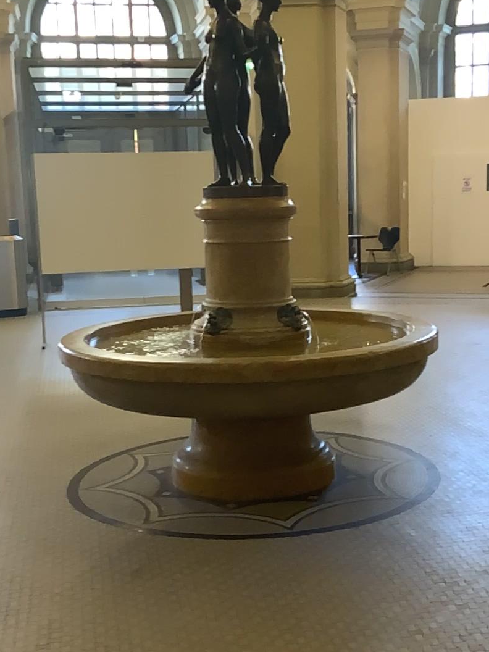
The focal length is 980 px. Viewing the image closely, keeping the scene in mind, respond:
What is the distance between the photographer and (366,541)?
422cm

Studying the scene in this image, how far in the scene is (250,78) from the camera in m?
4.89

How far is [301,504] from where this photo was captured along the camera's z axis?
4732mm

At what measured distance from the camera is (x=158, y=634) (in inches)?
134

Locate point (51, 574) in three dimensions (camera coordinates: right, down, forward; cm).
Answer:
(-77, 100, 397)

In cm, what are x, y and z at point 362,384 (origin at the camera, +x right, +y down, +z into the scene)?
(54, 27, 448)

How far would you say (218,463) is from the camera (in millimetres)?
4905

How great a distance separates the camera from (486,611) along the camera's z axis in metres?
3.49

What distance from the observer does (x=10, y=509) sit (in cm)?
477

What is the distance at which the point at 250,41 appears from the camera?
489 cm

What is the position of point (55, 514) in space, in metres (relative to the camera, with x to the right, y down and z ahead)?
(-0.89, 0.89, 4.70)

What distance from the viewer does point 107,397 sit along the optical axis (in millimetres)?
4571
